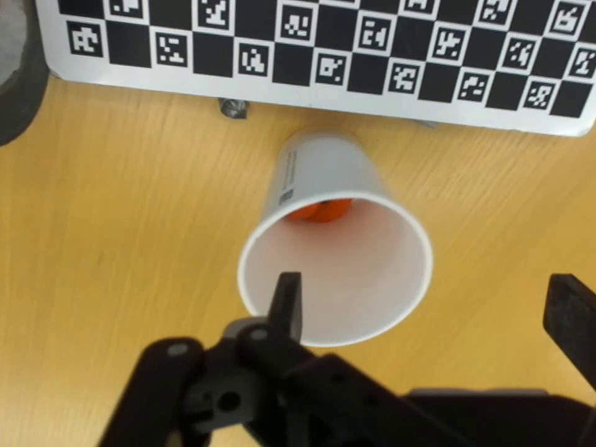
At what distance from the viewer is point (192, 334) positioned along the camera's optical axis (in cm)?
37.4

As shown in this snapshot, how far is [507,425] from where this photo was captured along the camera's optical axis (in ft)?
0.273

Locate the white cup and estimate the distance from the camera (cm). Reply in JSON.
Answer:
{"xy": [329, 164], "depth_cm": 21.3}

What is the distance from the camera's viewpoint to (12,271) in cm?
33.2

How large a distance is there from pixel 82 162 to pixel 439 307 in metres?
0.280

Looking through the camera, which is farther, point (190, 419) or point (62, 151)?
point (62, 151)

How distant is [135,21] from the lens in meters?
0.226

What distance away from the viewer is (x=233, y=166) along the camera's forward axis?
0.290 meters

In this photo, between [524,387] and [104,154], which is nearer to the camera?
[104,154]

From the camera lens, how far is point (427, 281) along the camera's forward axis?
202 mm

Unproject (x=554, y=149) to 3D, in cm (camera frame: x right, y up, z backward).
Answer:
(17.0, 4.9, -28.9)

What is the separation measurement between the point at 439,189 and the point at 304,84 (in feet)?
0.401

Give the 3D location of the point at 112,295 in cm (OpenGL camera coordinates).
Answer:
(-13.5, -5.3, -34.8)

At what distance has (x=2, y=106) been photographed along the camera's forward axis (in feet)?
0.655

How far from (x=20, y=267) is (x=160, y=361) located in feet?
0.902

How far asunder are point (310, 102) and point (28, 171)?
0.575 ft

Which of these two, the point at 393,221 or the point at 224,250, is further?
the point at 224,250

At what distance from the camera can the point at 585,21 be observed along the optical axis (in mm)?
227
